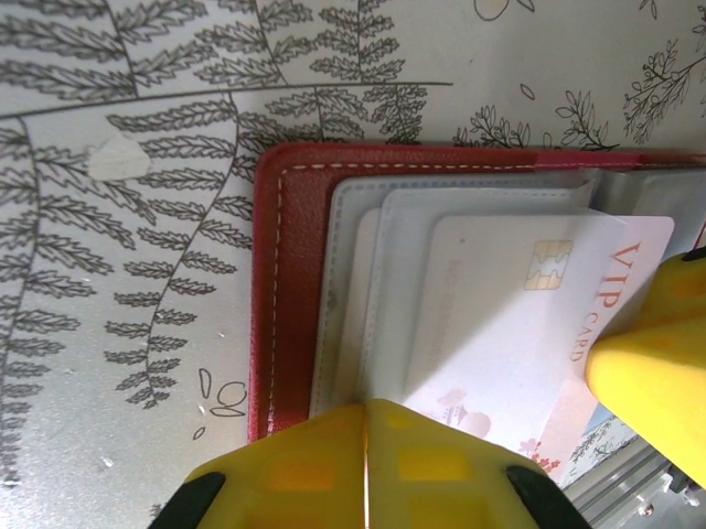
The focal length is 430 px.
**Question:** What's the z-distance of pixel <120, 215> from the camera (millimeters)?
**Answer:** 60 millimeters

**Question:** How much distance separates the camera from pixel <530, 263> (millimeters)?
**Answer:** 88 millimeters

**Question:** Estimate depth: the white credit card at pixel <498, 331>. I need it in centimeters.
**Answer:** 9.3 centimeters

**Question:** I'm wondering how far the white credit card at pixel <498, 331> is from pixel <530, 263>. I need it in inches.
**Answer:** 0.6 inches

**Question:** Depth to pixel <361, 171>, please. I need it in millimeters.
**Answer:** 71 millimeters

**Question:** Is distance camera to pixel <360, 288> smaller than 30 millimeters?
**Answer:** no

